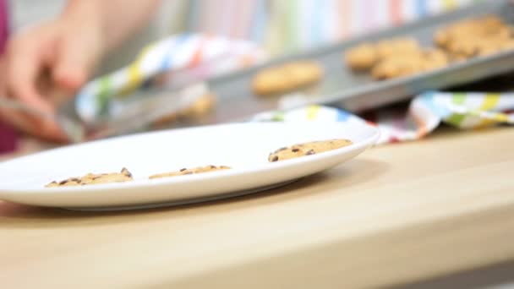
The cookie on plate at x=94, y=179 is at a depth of 0.793 m.
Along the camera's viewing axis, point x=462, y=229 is 0.692 m out.
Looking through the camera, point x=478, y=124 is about 0.981 m away.
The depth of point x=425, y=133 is 0.989 m.
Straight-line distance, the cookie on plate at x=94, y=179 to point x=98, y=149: 0.132 m.
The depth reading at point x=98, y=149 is 0.923 m.
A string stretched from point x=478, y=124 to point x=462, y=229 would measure 0.305 m.
